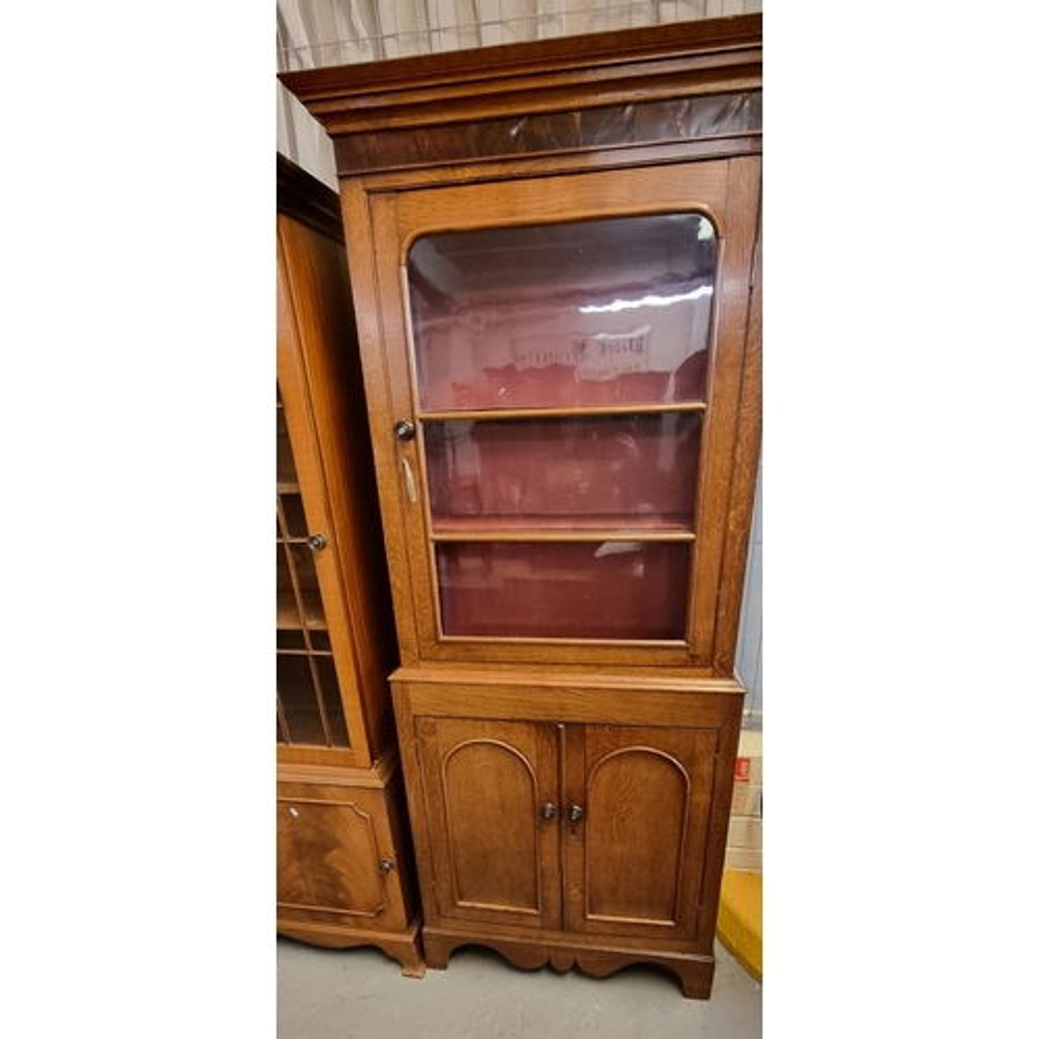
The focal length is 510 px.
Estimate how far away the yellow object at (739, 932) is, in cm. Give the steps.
Endpoints: (757, 872), (757, 981)
True size ≈ 26.2 cm
Size in the image = 981 − 872 = 109 px
Depth = focal length × true size ÷ size in the image = 510 × 26.2 ÷ 109 = 122.6 cm
